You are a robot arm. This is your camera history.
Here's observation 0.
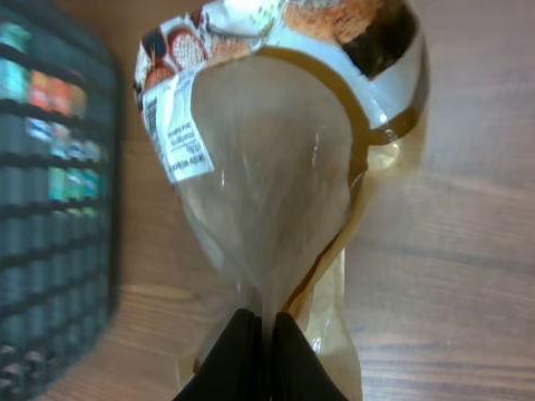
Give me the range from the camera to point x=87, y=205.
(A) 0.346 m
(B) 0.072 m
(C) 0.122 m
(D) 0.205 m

A

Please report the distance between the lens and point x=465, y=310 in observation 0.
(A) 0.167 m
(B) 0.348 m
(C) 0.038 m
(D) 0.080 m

B

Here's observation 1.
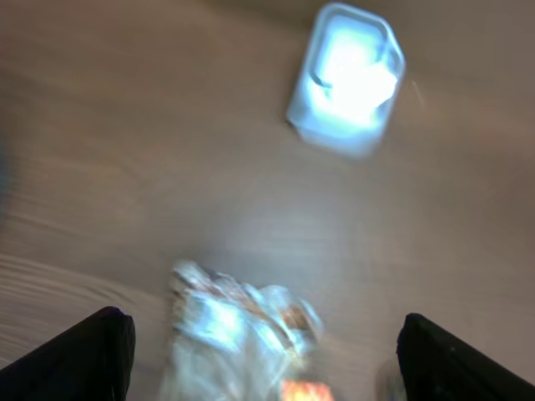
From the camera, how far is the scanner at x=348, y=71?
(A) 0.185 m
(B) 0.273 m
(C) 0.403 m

C

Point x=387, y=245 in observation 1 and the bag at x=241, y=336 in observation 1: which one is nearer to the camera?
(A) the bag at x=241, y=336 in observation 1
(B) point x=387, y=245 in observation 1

A

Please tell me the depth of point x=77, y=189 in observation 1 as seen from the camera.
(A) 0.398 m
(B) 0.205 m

A

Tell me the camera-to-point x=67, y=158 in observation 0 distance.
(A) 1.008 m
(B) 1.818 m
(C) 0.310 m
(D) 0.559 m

C

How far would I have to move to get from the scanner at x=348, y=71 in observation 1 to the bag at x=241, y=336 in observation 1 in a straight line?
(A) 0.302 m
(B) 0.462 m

A

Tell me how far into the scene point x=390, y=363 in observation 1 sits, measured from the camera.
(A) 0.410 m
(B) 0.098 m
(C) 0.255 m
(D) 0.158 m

A

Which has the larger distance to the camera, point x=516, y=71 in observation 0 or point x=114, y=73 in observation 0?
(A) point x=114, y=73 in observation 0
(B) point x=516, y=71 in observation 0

A

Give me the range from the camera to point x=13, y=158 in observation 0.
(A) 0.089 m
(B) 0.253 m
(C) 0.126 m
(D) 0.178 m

B

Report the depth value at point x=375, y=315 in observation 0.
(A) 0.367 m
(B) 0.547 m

A

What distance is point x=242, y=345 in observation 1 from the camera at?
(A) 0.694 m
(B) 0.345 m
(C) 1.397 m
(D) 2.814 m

B

